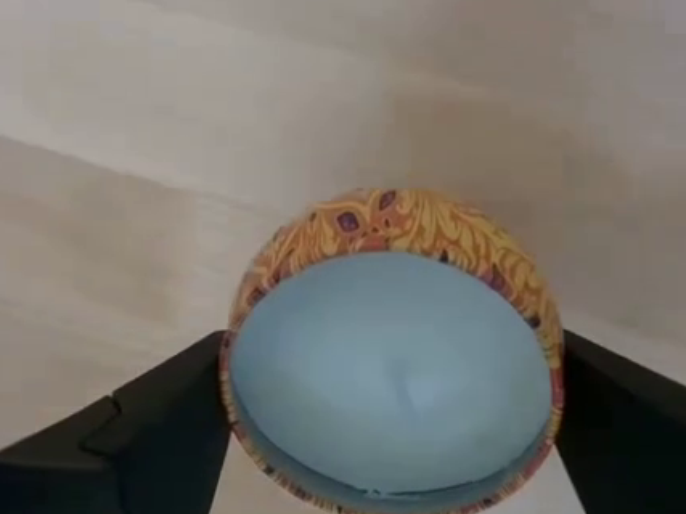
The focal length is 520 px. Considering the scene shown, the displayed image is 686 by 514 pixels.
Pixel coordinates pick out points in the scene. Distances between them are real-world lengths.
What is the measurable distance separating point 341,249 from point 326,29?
0.233 feet

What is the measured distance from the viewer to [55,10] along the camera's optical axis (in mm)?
141

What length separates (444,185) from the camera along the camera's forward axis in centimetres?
13.2

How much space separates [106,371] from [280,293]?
0.136 meters

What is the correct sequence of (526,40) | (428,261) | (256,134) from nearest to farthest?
(428,261) → (526,40) → (256,134)

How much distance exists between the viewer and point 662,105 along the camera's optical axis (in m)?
0.113

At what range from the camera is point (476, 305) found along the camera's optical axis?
8.4 centimetres

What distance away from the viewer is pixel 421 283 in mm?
83

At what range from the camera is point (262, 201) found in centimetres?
14.7

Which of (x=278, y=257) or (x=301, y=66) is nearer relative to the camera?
(x=278, y=257)

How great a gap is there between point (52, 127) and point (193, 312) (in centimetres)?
7.1

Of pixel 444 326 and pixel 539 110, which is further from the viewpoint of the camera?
pixel 539 110

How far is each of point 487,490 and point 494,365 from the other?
0.083 ft

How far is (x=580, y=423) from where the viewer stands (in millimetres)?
88

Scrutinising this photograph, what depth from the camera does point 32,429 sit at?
215 millimetres

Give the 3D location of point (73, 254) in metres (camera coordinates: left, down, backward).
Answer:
(0.091, -0.001, -0.172)

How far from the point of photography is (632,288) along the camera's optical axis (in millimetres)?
130

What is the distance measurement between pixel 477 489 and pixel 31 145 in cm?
15.9

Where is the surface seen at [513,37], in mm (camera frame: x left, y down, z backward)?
(-38, -49, -116)

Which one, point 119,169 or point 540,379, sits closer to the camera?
point 540,379

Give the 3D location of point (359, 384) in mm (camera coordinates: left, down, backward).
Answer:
(-3, 23, -92)

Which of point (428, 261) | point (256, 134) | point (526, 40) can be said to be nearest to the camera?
point (428, 261)

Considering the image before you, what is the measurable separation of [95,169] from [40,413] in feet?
0.380
